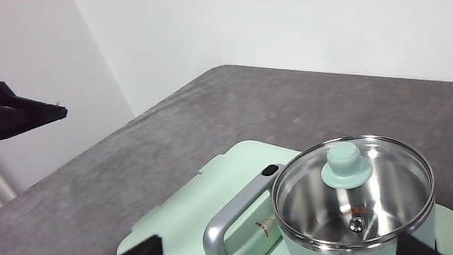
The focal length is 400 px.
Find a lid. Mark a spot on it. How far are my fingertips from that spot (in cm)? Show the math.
Where the fingertips would meet: pixel (281, 246), depth ≈ 12.3 cm
Lid: pixel (369, 191), depth ≈ 41.3 cm
Ahead = object depth - fingertip depth = 41.3 - 12.3 = 29.0 cm
Right of the fingertips ≈ 9.3 cm
Down from the fingertips ≈ 1.2 cm
Distance = √(ahead² + right² + down²) = √(29.0² + 9.3² + 1.2²) = 30.5 cm
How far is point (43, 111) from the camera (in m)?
0.397
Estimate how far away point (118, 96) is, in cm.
153.9
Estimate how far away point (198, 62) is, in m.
1.203
